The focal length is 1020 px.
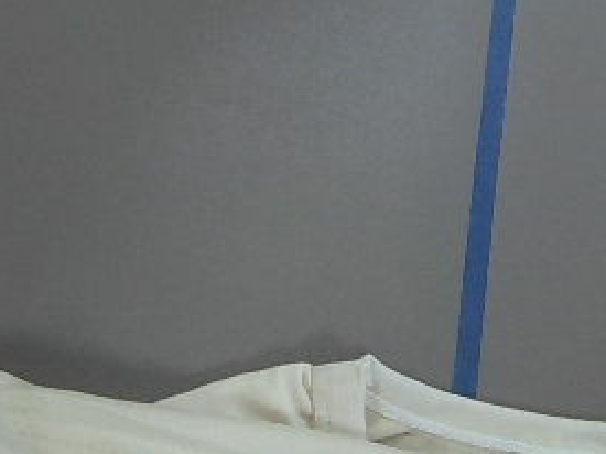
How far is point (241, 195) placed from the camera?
1.142 ft

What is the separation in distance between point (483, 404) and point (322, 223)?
8.5 centimetres

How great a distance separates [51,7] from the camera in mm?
326

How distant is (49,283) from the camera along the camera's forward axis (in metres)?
0.32

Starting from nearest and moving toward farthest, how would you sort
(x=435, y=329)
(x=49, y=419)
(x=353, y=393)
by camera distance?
(x=49, y=419), (x=353, y=393), (x=435, y=329)

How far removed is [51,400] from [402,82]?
6.76 inches

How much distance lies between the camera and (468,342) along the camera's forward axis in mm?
380

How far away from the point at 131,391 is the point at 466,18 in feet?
0.62

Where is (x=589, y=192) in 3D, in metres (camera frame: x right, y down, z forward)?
(0.108, -0.014, 0.413)

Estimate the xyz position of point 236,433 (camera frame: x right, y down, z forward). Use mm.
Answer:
(-21, 65, 332)

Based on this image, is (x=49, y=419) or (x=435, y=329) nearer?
(x=49, y=419)

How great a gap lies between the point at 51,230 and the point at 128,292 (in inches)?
1.25

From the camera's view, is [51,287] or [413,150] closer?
[51,287]

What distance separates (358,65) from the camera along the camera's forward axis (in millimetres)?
375

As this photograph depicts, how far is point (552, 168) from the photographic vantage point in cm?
40.6

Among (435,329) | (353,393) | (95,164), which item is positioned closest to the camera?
(95,164)

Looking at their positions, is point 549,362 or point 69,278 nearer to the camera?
point 69,278

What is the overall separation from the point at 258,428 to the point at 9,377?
0.08 m

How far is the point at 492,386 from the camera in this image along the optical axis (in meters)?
0.38

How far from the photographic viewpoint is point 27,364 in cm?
31.0

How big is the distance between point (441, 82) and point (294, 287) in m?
0.10

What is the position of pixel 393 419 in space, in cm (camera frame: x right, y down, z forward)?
(3.0, 6.5, 36.1)

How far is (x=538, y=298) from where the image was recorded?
396mm
